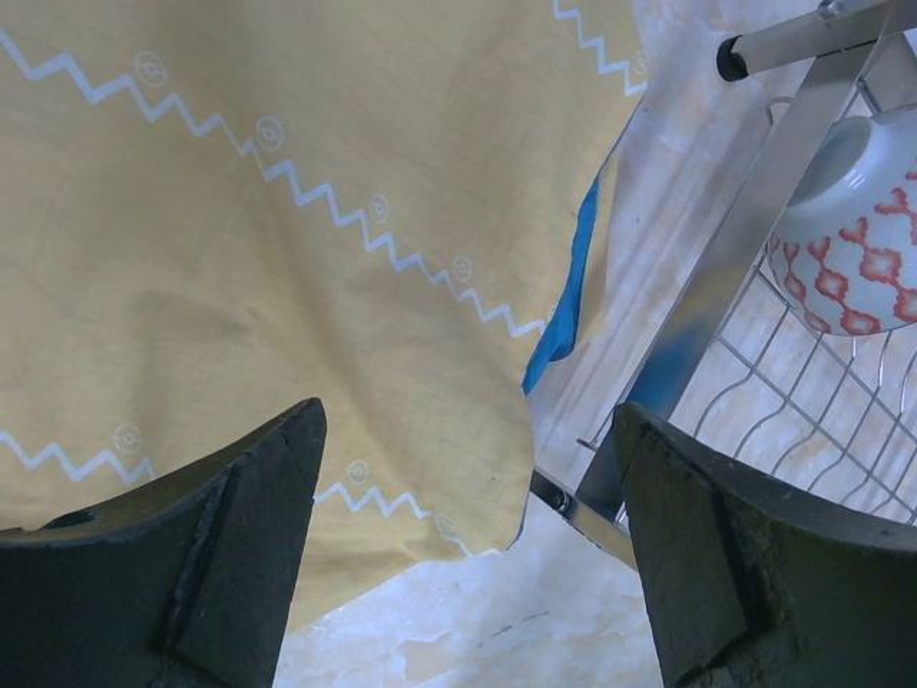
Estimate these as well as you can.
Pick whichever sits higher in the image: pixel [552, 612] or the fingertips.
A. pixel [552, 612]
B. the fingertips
B.
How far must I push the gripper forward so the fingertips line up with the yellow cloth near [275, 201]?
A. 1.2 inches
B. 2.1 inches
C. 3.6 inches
C.
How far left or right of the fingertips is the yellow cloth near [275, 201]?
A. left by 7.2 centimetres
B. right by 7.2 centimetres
A.
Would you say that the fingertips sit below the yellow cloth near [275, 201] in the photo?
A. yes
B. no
A.
